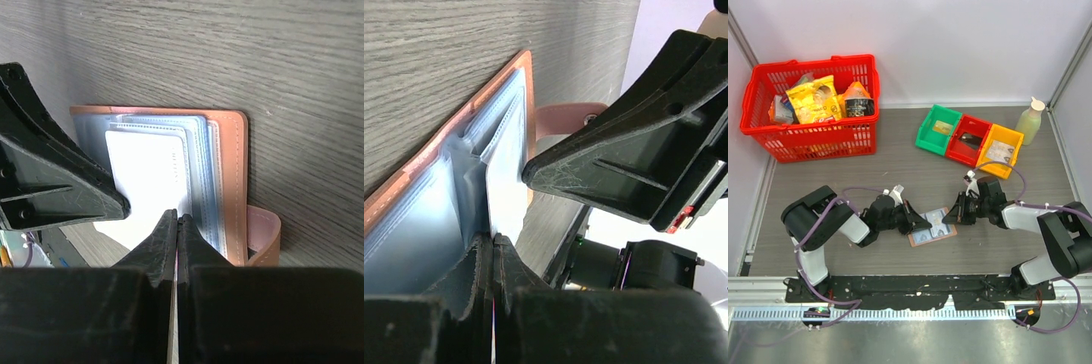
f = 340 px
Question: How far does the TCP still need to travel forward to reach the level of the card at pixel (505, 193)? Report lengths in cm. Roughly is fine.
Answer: 2 centimeters

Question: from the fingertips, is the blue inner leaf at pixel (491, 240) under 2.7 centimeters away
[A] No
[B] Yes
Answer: [B] Yes

